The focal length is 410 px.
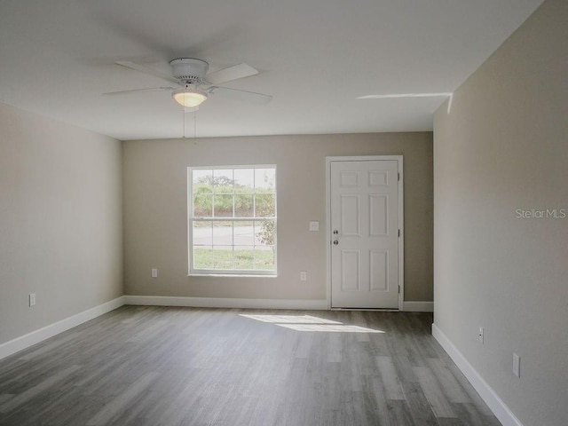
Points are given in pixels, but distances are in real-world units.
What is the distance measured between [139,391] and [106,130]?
11.1 ft

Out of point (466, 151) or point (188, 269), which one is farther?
point (188, 269)

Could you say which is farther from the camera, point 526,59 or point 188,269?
point 188,269

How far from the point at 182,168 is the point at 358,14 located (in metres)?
4.15

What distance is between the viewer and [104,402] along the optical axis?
115 inches

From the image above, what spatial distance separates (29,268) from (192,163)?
8.00ft

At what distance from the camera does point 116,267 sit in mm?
5820

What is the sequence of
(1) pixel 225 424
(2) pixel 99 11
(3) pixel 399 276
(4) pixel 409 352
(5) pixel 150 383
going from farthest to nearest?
(3) pixel 399 276, (4) pixel 409 352, (5) pixel 150 383, (1) pixel 225 424, (2) pixel 99 11

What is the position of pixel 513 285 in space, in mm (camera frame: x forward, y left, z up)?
(2457, -1367, -431)

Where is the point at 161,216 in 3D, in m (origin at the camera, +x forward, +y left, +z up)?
(5.89, 1.76, -0.04)

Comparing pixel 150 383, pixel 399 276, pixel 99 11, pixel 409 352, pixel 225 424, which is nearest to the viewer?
pixel 99 11

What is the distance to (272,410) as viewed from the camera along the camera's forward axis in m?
2.78

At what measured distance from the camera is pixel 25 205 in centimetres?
414

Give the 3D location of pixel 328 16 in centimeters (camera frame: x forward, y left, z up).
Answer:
(217, -24, 104)

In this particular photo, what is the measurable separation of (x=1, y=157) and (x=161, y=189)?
7.29 ft

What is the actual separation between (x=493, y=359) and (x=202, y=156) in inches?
171

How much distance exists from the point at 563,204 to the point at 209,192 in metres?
4.64

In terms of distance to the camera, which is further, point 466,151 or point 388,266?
point 388,266

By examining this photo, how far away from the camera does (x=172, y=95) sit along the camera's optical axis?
2.79 metres

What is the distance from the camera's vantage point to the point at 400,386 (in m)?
3.15

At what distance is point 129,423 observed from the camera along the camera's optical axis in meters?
2.62

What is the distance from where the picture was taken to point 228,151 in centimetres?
574

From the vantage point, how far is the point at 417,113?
4.38 meters
